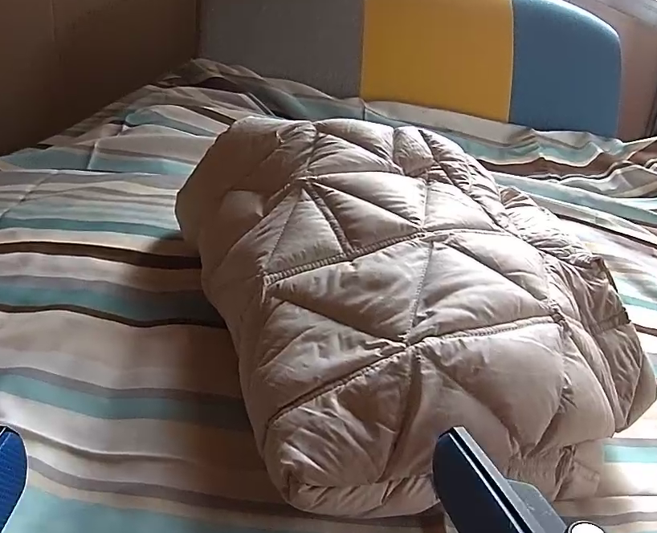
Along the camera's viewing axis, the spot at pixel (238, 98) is 94 centimetres out.
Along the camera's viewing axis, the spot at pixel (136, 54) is 130 centimetres out.
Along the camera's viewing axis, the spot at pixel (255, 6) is 100 centimetres out.
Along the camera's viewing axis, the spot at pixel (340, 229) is 31 centimetres out.
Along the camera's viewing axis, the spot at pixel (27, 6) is 118 centimetres out.
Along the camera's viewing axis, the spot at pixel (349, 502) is 22 centimetres out.
